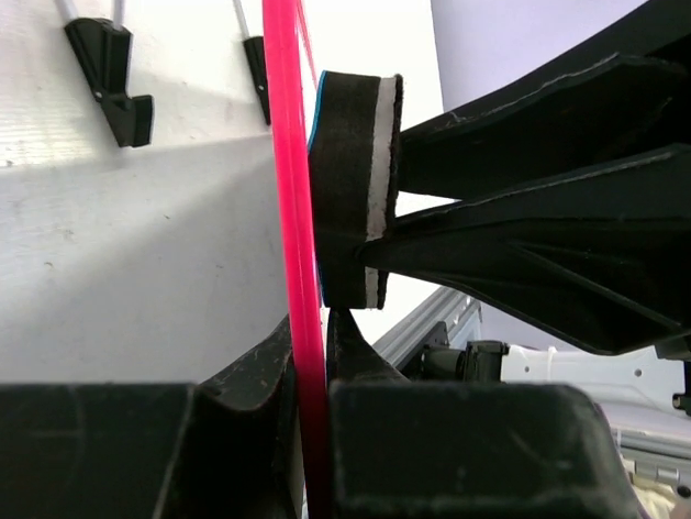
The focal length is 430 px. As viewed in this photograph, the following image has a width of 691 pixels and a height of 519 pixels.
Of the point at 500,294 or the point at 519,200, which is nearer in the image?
the point at 519,200

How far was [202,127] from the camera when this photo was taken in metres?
0.32

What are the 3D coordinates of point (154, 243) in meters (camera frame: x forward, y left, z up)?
(0.288, 0.129, 0.011)

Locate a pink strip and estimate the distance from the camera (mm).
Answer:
[287,195], 84 mm

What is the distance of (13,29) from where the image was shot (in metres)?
0.22

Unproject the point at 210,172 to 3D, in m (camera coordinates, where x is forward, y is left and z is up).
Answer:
(0.328, 0.103, 0.067)

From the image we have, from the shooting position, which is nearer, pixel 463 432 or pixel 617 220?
pixel 463 432

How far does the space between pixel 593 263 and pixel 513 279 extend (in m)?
0.02

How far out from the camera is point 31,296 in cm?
22.6

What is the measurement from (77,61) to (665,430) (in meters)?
0.96

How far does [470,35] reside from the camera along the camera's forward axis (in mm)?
735

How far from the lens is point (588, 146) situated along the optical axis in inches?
4.47

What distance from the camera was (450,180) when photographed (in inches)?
5.02

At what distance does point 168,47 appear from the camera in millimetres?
299

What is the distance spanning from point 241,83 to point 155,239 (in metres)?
0.15

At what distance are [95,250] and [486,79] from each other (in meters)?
0.69

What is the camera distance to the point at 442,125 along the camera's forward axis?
0.366 feet

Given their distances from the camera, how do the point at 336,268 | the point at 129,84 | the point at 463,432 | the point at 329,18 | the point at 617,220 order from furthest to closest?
1. the point at 329,18
2. the point at 129,84
3. the point at 336,268
4. the point at 617,220
5. the point at 463,432
